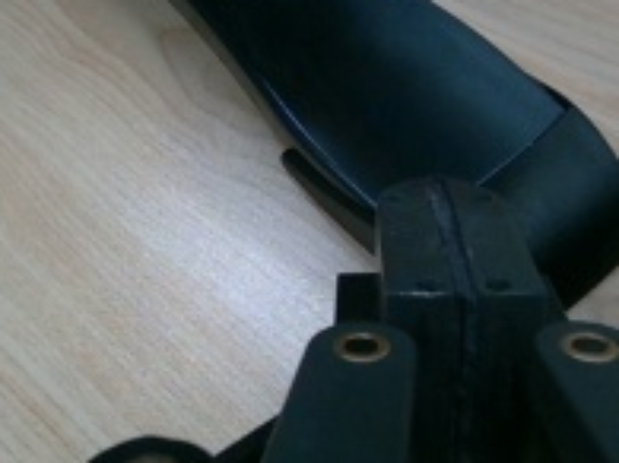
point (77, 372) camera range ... 13.7 centimeters
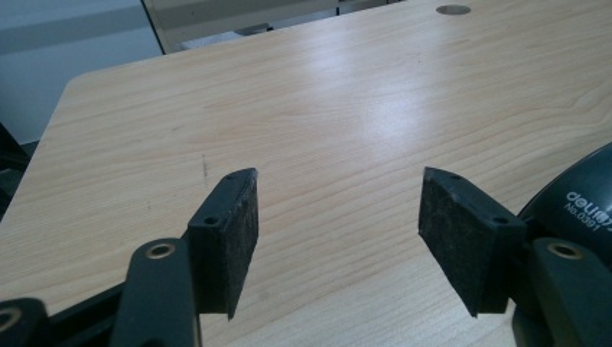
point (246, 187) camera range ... 9.0 centimeters
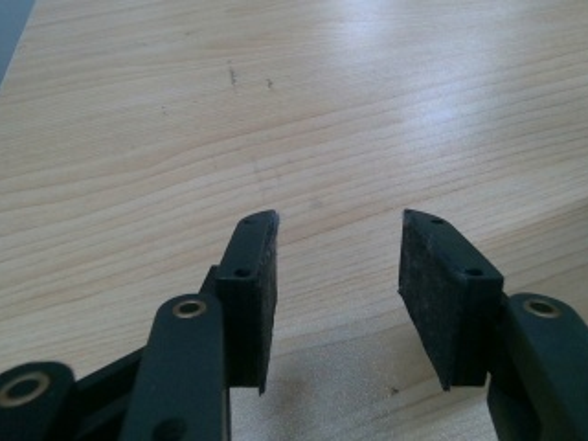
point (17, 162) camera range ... 20.8 centimeters
